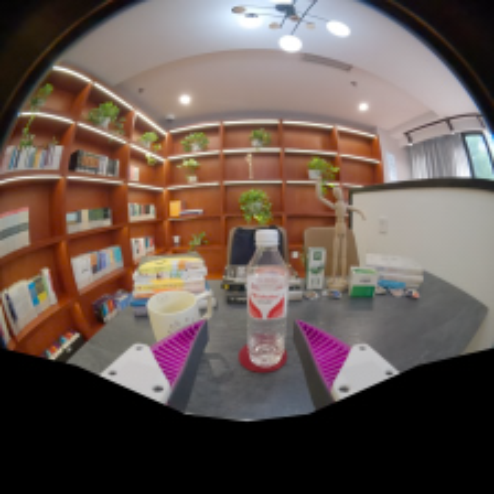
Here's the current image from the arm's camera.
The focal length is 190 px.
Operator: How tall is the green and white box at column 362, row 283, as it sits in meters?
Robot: About 0.077 metres.
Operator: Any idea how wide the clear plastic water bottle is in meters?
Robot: About 0.055 metres.
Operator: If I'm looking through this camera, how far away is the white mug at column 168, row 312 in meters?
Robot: About 0.326 metres.
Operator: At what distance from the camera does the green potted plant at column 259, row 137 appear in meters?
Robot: About 2.246 metres.
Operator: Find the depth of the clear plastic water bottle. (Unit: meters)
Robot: About 0.248 metres.
